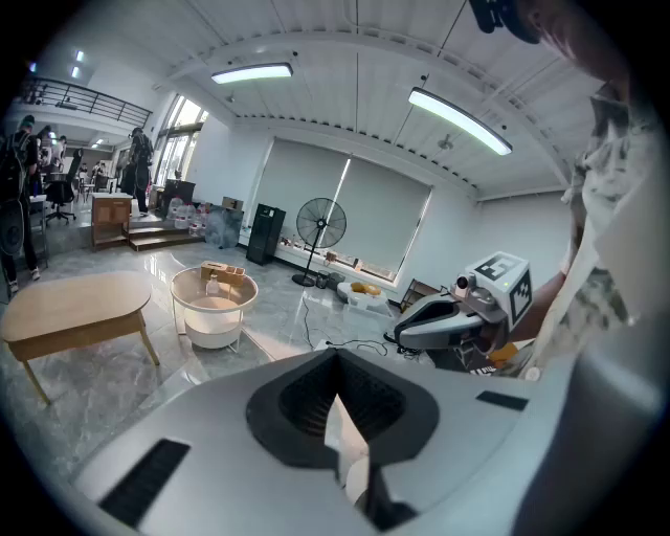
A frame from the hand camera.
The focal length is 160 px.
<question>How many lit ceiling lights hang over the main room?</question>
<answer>Two long lights</answer>
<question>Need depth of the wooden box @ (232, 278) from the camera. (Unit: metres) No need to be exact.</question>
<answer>1.1 metres</answer>
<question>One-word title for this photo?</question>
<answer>Workspace</answer>
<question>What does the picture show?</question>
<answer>A fisheye view from a gripper shows a bright indoor room with a wooden table, a round white table, a standing fan, window blinds, and people around the edges.</answer>
